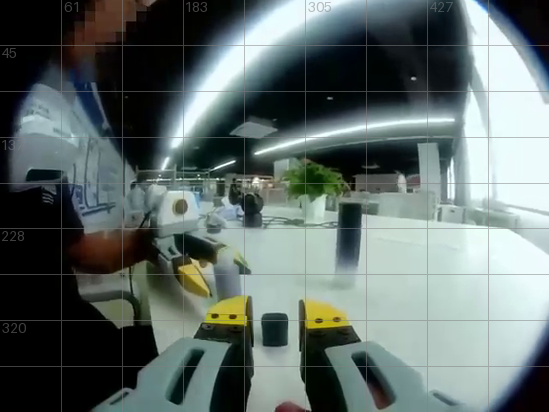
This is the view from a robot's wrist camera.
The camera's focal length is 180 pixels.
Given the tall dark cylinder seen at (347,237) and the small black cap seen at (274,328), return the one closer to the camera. The small black cap.
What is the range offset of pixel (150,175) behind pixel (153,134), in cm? 90 cm.
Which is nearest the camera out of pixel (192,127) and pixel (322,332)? Pixel (322,332).
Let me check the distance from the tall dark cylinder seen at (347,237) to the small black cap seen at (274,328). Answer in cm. 15 cm.
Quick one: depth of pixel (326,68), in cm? 195 cm.
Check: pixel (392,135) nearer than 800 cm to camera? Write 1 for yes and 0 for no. 1
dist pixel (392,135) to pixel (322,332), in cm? 466 cm.
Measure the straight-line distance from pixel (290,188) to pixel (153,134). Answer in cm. 457 cm.
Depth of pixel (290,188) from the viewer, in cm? 103 cm.
